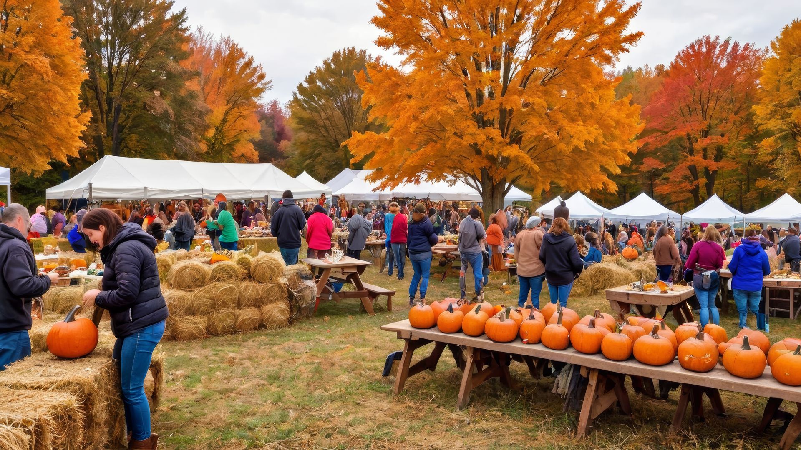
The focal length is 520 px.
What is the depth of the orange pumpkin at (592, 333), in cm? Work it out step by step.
Endpoints: (595, 318), (578, 351)
True span ~ 28.9 cm
Span in pixels = sqrt((595 - 578)**2 + (351 - 318)**2) = 37 px
Distance = focal length * true span / span in pixels = 520 * 28.9 / 37 = 406.2 cm
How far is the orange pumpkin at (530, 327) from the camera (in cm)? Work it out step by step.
Endpoints: (534, 308), (523, 343)
True span ~ 30.5 cm
Span in pixels = sqrt((534 - 523)**2 + (343 - 308)**2) = 37 px
Distance = focal length * true span / span in pixels = 520 * 30.5 / 37 = 428.6 cm
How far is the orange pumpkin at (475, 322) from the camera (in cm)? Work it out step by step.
Endpoints: (463, 332), (486, 313)
True span ~ 26.6 cm
Span in pixels = sqrt((486 - 463)**2 + (332 - 313)**2) = 30 px
Distance = focal length * true span / span in pixels = 520 * 26.6 / 30 = 461.1 cm
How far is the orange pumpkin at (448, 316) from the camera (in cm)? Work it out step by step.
Endpoints: (450, 303), (450, 333)
True span ~ 27.4 cm
Span in pixels = 333 - 303 = 30 px
Distance = focal length * true span / span in pixels = 520 * 27.4 / 30 = 474.9 cm
